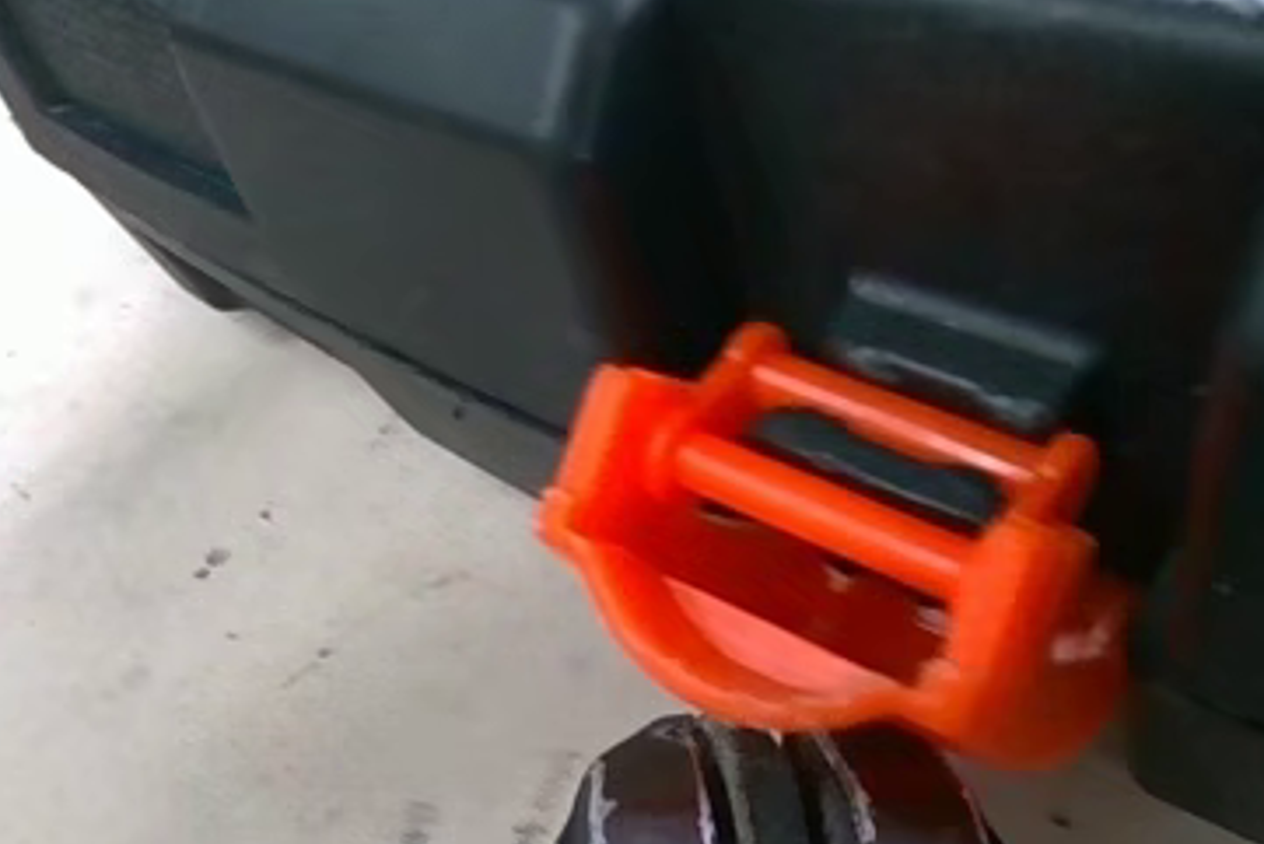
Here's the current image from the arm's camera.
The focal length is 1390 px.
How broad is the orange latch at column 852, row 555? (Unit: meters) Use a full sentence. A grasp on the orange latch at column 852, row 555 requires a jaw opening of about 0.018 meters.
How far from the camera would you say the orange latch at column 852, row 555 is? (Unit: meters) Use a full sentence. The orange latch at column 852, row 555 is at a depth of 0.069 meters.
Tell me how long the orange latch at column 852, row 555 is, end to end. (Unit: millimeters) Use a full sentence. At full length, the orange latch at column 852, row 555 measures close to 33 millimeters.
